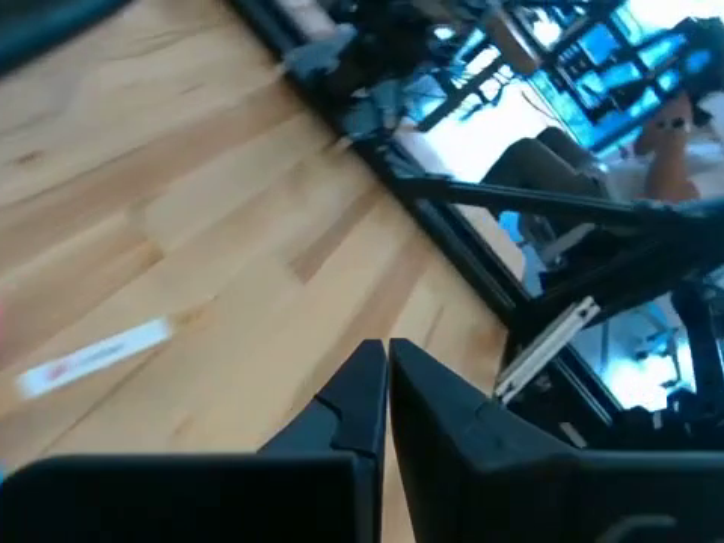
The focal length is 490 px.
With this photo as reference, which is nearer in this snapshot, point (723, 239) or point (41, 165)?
point (41, 165)

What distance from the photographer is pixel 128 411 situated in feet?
0.905

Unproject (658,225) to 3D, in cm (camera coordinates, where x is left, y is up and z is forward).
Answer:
(-29.4, 4.6, 49.4)

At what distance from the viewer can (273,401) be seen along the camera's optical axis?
1.127 feet

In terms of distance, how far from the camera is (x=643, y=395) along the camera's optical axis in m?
0.699

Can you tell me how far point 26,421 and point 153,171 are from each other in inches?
7.85

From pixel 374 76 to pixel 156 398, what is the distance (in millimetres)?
403

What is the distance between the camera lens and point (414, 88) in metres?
0.564

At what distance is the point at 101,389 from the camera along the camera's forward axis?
0.271 meters

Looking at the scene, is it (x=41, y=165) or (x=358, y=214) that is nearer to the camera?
(x=41, y=165)

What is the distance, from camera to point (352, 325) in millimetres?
434

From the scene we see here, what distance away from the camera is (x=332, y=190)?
0.508m

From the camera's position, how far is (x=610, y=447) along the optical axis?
2.136ft

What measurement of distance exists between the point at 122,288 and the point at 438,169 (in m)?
0.475

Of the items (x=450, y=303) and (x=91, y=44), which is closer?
(x=91, y=44)

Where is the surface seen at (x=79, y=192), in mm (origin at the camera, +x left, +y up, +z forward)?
(189, 53, 318)

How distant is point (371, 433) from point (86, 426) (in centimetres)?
25.3
